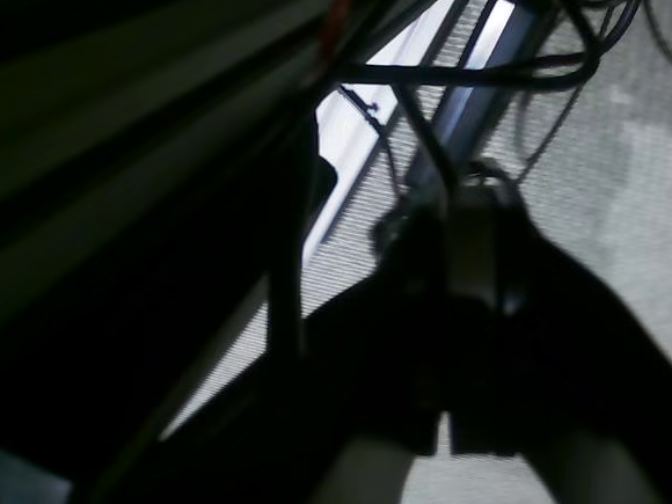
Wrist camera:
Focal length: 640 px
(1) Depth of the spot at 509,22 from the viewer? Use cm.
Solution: I'd estimate 54.4 centimeters.
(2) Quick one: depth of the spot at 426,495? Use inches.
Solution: 38.0 inches or so.
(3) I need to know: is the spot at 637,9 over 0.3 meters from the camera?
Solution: yep
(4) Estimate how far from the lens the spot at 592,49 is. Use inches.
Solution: 22.1 inches from the camera.
